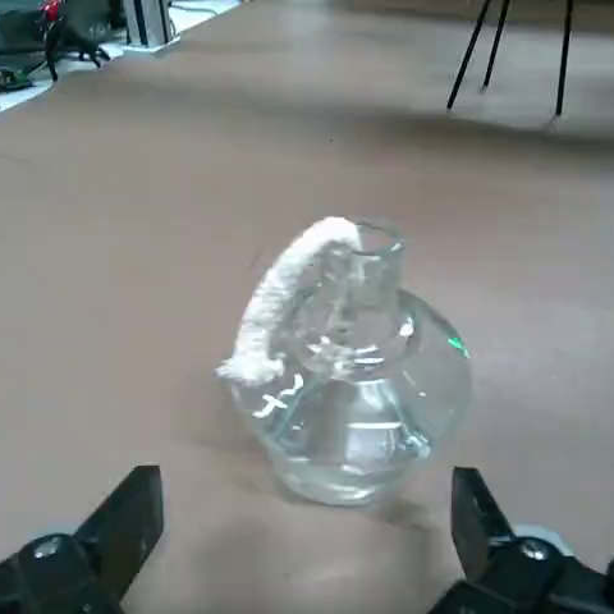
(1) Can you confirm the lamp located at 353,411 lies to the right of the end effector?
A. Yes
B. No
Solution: A
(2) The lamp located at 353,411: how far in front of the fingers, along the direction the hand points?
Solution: 7 millimeters.
